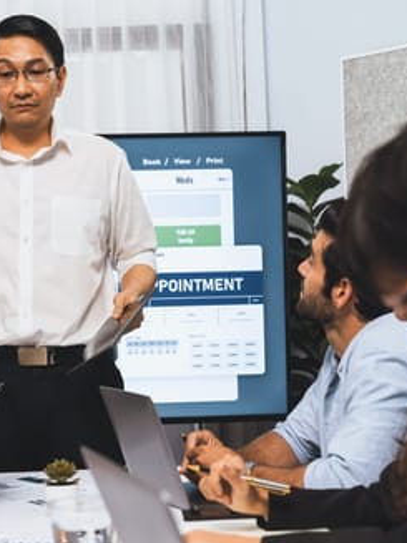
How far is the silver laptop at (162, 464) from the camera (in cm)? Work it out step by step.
Opposite edges: (104, 387), (203, 520)
Real span ≈ 27.7 cm
Apparent span = √((203 - 104)² + (520 - 387)²) = 166 px
Focal length ≈ 1060 px
Depth = focal length · real span / apparent span = 1060 · 27.7 / 166 = 176.9 cm
